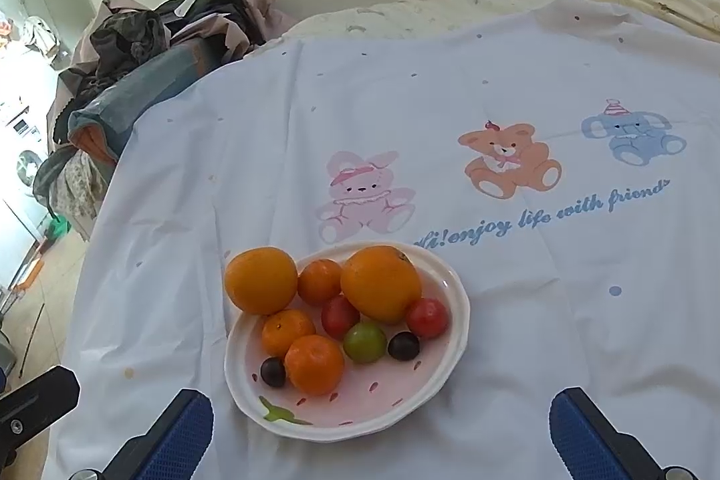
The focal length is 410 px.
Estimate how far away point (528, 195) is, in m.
0.379
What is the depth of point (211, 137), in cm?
61.6
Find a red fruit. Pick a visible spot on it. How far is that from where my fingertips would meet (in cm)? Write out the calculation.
Where the fingertips would meet: at (384, 389), depth ~ 12.9 cm
Red fruit: at (428, 317), depth ~ 29.7 cm
Forward = object depth - fingertip depth = 29.7 - 12.9 = 16.8 cm
Right of the fingertips ~ 3.4 cm
Down from the fingertips ~ -0.6 cm
Total distance = sqrt(forward**2 + right**2 + down**2) = sqrt(16.8**2 + 3.4**2 + (-0.6)**2) = 17.2 cm
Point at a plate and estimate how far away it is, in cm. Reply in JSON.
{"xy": [380, 393], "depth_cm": 29.1}
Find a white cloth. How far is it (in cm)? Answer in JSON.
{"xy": [681, 273], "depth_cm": 26.8}
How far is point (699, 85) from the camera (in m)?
0.427
